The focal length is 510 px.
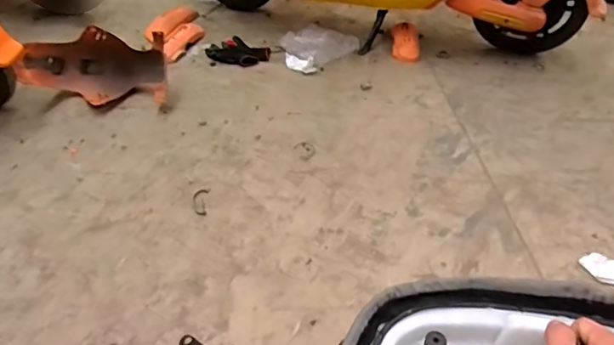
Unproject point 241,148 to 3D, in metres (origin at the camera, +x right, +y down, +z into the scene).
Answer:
(-0.185, -0.069, 1.461)

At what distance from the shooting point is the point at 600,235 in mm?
1203

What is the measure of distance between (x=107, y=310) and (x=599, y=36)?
6.409 ft

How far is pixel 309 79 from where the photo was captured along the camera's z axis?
1749mm

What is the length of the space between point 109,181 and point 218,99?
45.3 cm

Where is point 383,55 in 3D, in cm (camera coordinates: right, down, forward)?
(27.4, -42.1, 184.7)

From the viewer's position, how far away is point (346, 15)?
2.054 meters

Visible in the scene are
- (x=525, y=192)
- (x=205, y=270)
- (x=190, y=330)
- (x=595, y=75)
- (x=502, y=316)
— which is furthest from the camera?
(x=595, y=75)

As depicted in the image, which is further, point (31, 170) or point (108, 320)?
point (31, 170)

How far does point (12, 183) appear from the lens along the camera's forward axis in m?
1.288

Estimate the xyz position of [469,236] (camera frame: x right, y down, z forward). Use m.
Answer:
(0.379, 0.150, 1.200)

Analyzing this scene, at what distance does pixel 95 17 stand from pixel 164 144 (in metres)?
0.962

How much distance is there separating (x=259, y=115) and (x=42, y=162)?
61.5 centimetres

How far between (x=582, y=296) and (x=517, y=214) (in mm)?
847

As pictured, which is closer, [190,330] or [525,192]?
[190,330]

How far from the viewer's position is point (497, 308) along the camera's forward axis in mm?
488

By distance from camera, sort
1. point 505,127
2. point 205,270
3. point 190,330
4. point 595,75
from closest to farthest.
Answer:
point 190,330
point 205,270
point 505,127
point 595,75

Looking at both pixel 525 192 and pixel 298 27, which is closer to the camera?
pixel 525 192

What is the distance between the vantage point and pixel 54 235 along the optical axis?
1167 mm

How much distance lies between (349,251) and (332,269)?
2.55 inches

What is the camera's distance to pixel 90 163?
4.544ft

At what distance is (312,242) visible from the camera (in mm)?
1192

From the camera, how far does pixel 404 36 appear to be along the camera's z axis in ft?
6.225
